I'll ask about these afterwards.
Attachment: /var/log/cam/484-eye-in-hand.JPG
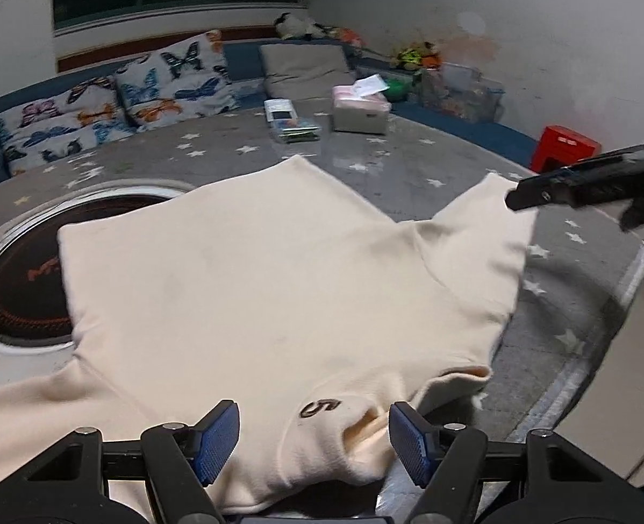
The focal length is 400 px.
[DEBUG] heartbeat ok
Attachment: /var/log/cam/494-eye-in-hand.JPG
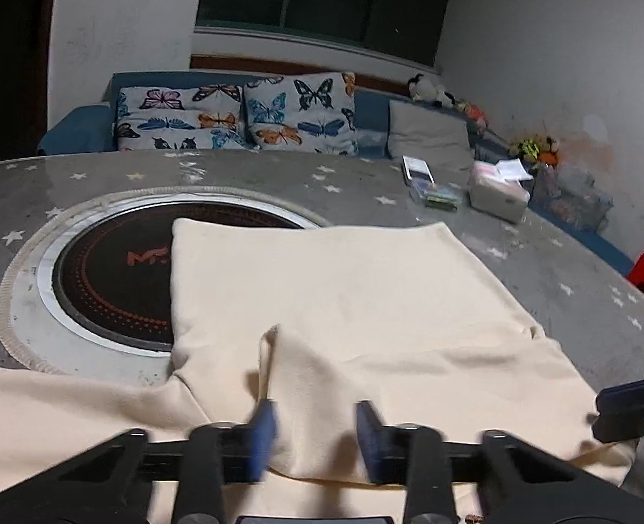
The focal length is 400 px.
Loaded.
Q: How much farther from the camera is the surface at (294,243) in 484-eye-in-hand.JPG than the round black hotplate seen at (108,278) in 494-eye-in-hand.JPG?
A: 5.5 centimetres
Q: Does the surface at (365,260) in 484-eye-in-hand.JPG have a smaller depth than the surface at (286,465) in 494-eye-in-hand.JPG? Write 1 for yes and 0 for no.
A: 0
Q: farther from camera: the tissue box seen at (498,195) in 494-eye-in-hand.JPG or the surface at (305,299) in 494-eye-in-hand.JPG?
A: the tissue box seen at (498,195) in 494-eye-in-hand.JPG
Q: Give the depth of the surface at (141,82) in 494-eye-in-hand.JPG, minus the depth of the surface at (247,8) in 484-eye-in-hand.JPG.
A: -83.0 centimetres
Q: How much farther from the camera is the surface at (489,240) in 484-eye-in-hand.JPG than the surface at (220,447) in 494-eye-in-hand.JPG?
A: 25.1 centimetres
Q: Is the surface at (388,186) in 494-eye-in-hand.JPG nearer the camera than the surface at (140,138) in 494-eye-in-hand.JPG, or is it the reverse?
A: the surface at (388,186) in 494-eye-in-hand.JPG
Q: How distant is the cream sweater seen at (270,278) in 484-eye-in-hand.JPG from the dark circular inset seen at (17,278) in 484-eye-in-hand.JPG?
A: roughly 24.2 centimetres
